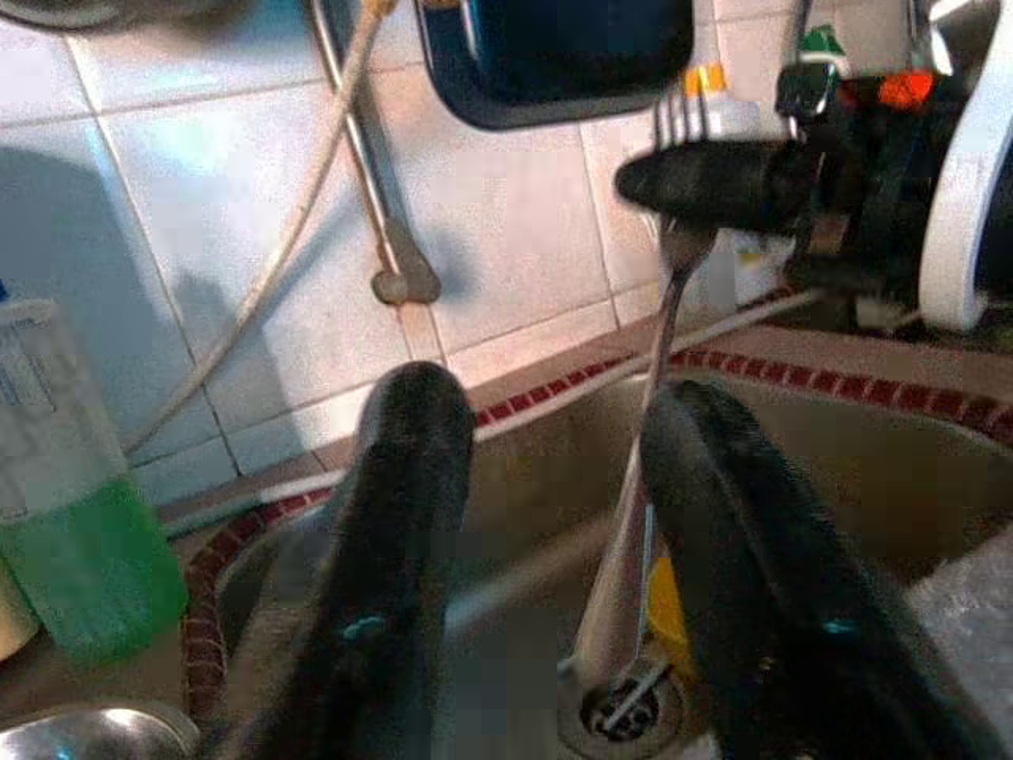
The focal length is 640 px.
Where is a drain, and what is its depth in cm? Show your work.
Location: (652, 724)
Endpoints: (557, 710), (686, 710)
Size in the image = 686 - 557 = 129 px
Physical size ≈ 8.1 cm
Depth = focal length · physical size / size in the image = 640 · 8.1 / 129 = 40.2 cm
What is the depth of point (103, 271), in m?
0.433
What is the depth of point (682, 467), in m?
0.084
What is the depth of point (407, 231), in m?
0.461
